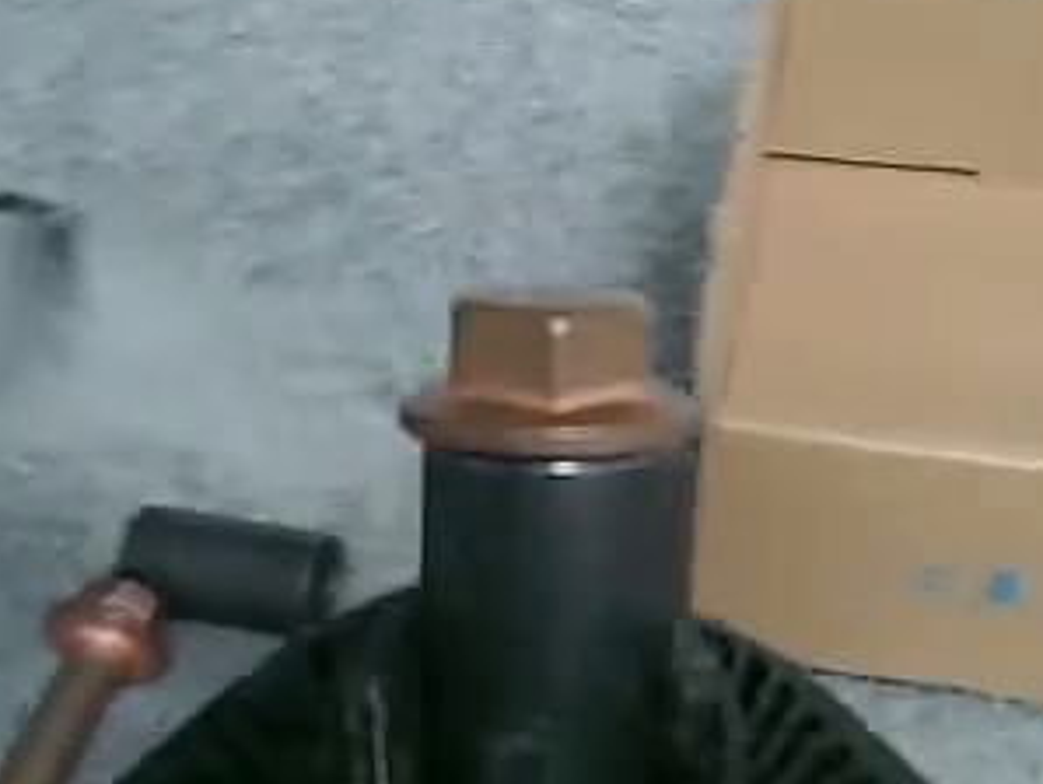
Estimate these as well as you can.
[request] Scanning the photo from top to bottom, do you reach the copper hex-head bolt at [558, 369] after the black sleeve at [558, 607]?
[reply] no
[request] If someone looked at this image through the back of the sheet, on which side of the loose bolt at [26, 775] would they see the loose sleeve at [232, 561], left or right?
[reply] left
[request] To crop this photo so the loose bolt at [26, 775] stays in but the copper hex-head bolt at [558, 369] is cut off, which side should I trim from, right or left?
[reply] right
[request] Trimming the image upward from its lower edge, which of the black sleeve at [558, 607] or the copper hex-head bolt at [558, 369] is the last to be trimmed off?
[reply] the copper hex-head bolt
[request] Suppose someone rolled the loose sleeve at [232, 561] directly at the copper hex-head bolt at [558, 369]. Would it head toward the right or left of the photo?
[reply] right
